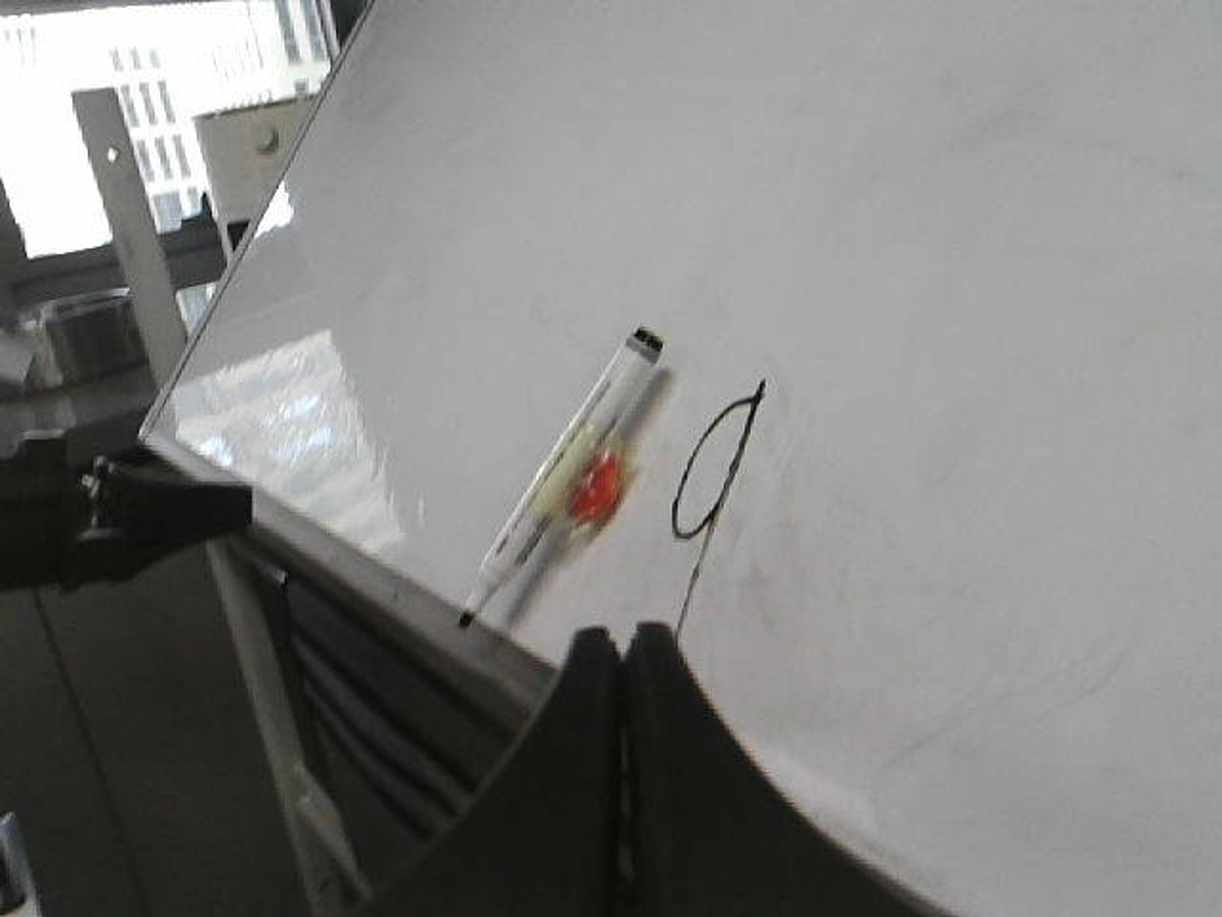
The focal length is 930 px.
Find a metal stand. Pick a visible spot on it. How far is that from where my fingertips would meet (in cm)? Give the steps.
Where the fingertips would meet: at (624, 692), depth ≈ 11.7 cm
Metal stand: at (134, 230), depth ≈ 88.5 cm
Forward = object depth - fingertip depth = 88.5 - 11.7 = 76.8 cm
Right of the fingertips ≈ -45.5 cm
Down from the fingertips ≈ -22.7 cm
Straight-line distance = √(forward² + right² + down²) = √(76.8² + (-45.5)² + (-22.7)²) = 92.1 cm
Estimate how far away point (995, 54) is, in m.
0.347
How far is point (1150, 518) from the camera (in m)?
0.241
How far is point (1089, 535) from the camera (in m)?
0.248
